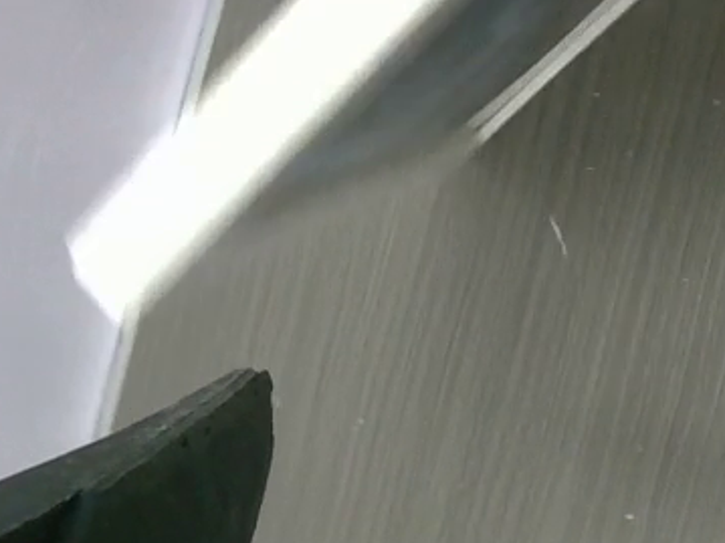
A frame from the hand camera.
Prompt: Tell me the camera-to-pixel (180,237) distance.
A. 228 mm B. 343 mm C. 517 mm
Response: A

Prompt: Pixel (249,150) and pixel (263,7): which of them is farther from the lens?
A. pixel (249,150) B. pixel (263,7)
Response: B

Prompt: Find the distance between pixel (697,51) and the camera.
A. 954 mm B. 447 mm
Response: B

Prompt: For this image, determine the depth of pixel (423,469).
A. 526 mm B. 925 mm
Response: A

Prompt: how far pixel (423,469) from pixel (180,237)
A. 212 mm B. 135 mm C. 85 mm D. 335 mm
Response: D

